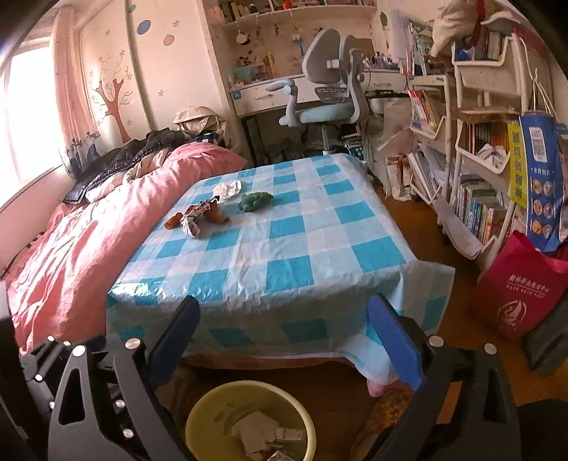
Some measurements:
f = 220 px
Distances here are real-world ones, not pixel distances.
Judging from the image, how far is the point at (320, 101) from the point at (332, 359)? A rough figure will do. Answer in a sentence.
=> As the crow flies, the point at (320, 101) to the point at (332, 359) is 146 centimeters.
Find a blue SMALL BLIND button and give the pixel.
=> No blue SMALL BLIND button in view, so I can't say.
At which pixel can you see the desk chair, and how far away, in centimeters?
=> (327, 99), 88 centimeters
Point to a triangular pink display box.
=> I can't see the triangular pink display box here.
